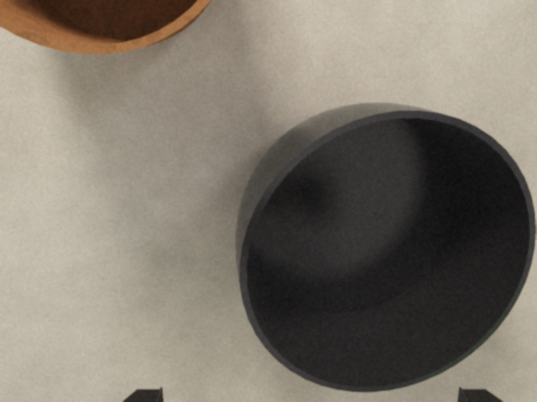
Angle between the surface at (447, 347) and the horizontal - 89°
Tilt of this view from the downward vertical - 21°
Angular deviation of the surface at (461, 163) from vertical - 10°
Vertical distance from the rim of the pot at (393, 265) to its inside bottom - 5 cm
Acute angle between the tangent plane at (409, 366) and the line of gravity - 1°
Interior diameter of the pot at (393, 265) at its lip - 10 cm
